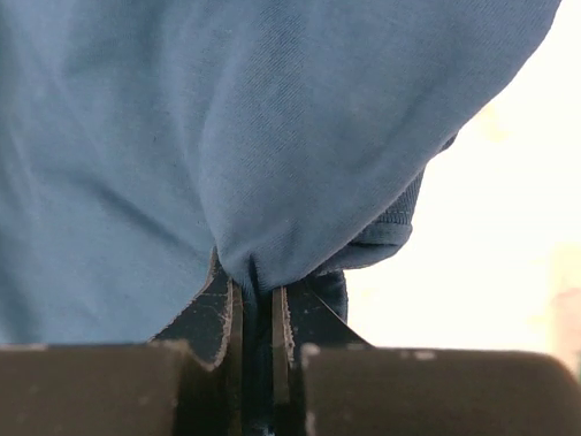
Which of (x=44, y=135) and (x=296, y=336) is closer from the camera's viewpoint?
(x=296, y=336)

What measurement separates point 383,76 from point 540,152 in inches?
7.22

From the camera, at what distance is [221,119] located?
117 mm

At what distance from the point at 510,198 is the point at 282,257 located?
0.624ft

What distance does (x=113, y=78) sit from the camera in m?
0.157

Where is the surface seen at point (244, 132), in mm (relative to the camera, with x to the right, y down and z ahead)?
(-12, -21, 112)

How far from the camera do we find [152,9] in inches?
5.83

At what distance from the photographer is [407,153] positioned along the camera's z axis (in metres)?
0.107

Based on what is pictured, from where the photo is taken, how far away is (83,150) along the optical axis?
0.177m

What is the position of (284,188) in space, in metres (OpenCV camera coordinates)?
(-0.001, -0.007, 0.109)

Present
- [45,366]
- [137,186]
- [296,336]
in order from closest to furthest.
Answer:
1. [45,366]
2. [296,336]
3. [137,186]

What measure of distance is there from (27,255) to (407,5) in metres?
0.193

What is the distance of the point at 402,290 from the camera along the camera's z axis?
0.253 meters

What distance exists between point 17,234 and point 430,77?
19.3cm

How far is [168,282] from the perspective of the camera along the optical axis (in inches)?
6.84

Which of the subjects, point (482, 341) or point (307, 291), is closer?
point (307, 291)

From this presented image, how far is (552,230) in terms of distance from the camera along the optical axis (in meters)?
0.258

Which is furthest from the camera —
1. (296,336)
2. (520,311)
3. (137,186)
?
(520,311)

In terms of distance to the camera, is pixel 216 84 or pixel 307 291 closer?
pixel 307 291

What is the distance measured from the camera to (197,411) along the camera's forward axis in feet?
0.139

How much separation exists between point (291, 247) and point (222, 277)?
0.063 feet

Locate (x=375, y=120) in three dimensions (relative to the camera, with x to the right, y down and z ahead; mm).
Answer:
(20, -23, 107)

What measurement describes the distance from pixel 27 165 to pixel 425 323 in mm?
218
